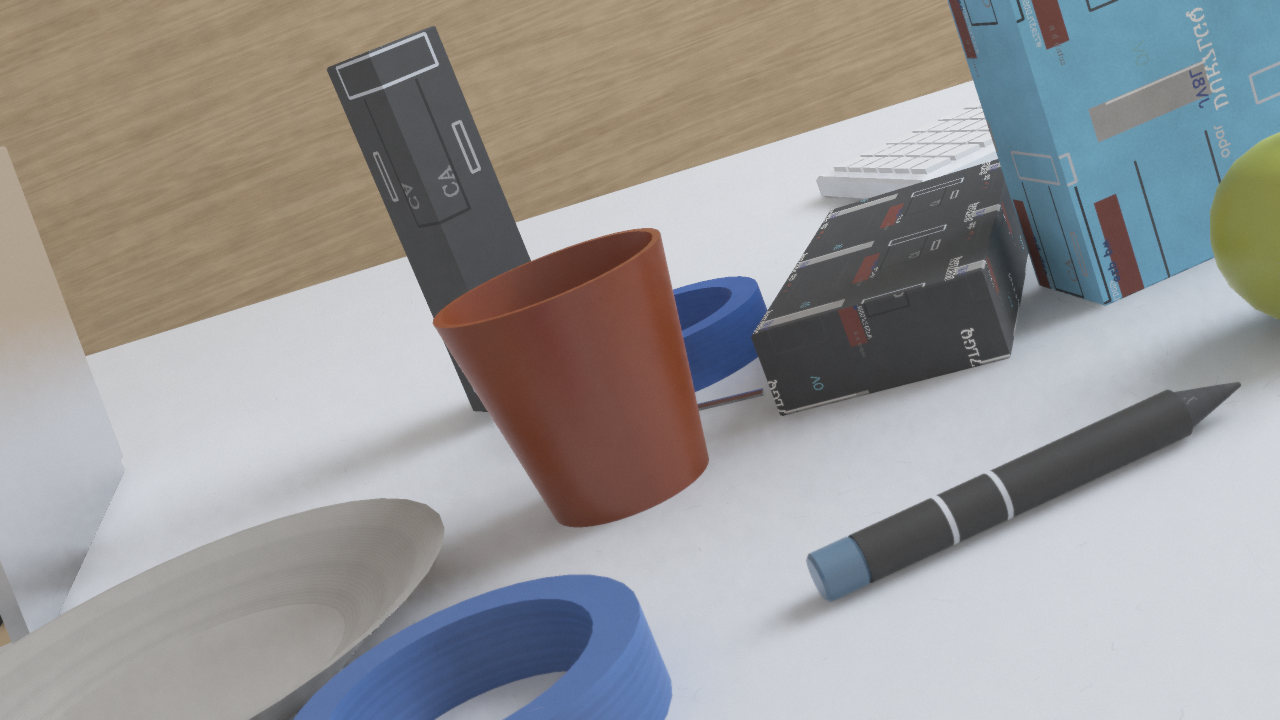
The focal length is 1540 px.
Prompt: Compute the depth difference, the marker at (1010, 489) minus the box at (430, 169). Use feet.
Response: -0.9 ft

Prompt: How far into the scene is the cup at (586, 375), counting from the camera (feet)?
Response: 1.7 ft

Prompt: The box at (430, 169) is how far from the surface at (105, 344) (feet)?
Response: 9.5 ft

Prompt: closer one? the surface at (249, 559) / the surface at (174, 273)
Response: The surface at (249, 559)

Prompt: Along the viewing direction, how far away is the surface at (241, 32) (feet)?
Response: 10.7 ft

